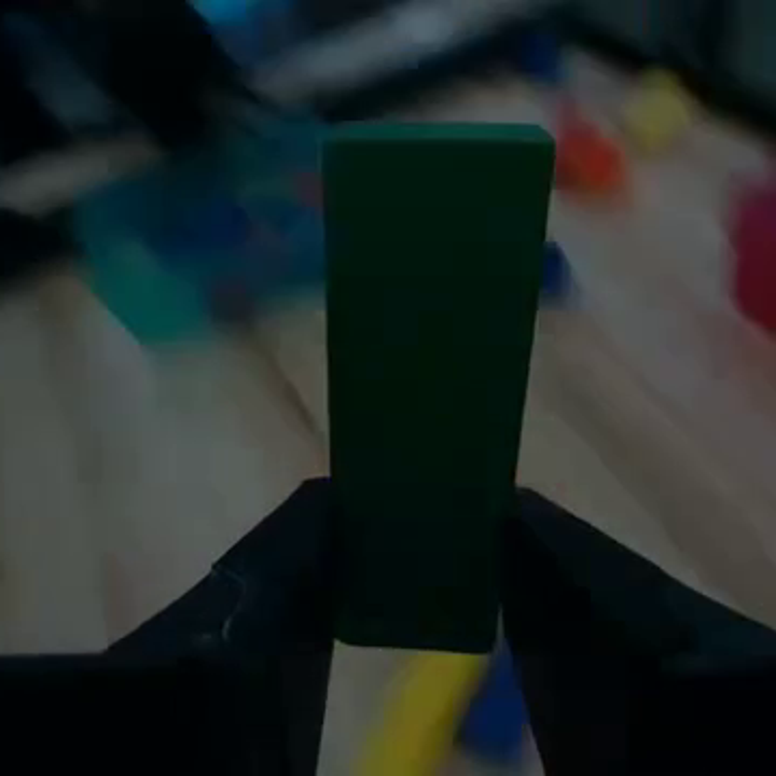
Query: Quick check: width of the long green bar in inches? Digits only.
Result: 1.0
